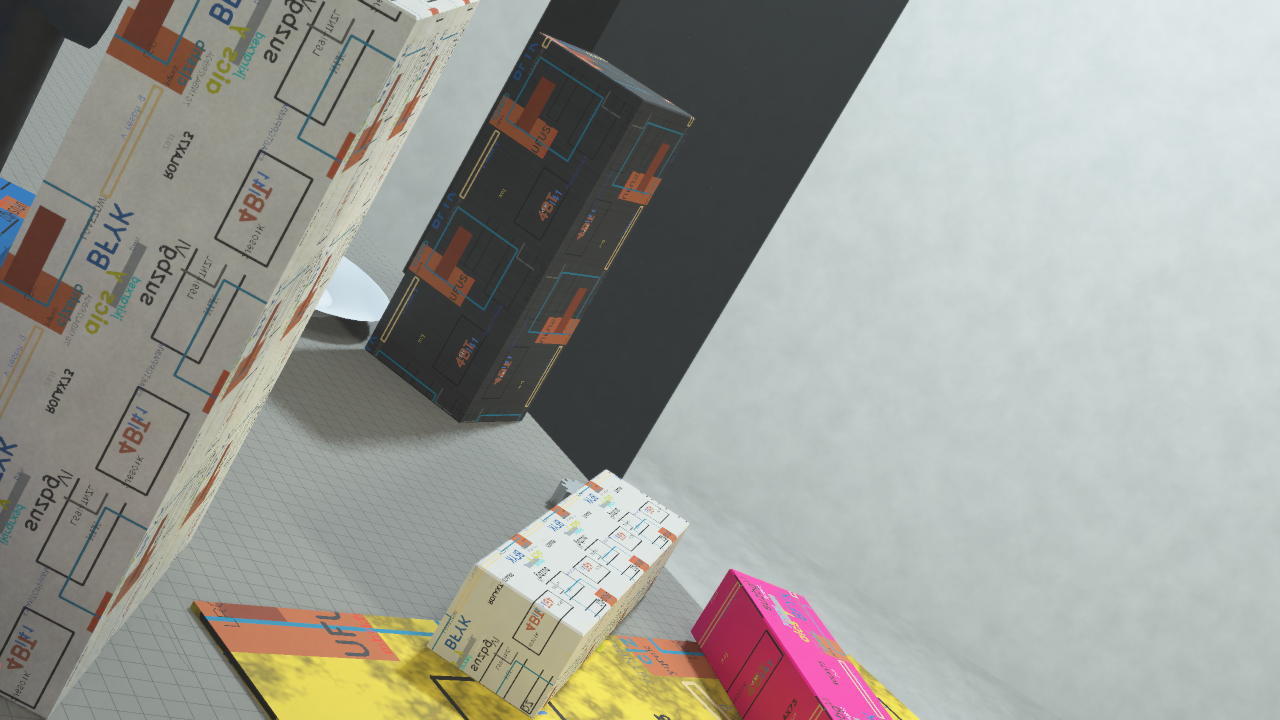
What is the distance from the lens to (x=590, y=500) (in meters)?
0.761

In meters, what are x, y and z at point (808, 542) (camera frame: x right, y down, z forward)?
(0.329, 0.356, 3.313)

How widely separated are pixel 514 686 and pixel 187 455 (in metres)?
0.209

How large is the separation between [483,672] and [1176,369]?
2707 millimetres

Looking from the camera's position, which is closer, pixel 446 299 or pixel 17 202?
pixel 17 202

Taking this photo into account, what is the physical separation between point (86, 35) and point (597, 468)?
162.3cm

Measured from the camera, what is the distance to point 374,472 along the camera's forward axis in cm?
77.4

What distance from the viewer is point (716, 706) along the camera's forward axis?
733 mm

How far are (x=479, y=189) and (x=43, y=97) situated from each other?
318 millimetres

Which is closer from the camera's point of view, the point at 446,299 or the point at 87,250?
the point at 87,250

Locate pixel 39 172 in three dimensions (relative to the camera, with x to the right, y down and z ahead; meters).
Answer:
(-0.319, -0.100, 0.902)

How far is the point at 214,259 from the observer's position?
44.4cm

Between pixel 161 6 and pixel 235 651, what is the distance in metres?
0.228

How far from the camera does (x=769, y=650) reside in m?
0.736

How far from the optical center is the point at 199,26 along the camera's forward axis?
1.410 feet

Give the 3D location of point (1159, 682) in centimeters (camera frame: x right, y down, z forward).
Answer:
(98.3, 61.0, 320.8)

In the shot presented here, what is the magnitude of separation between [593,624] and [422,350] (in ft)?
1.012

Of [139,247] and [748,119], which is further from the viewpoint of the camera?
[748,119]

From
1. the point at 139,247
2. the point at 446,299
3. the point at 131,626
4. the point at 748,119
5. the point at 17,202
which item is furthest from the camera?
the point at 748,119

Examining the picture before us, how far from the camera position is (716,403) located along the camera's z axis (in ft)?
10.873

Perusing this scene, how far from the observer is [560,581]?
65.5 centimetres

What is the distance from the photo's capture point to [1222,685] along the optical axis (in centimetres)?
318.5

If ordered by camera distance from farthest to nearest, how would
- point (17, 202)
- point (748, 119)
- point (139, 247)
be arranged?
point (748, 119), point (17, 202), point (139, 247)
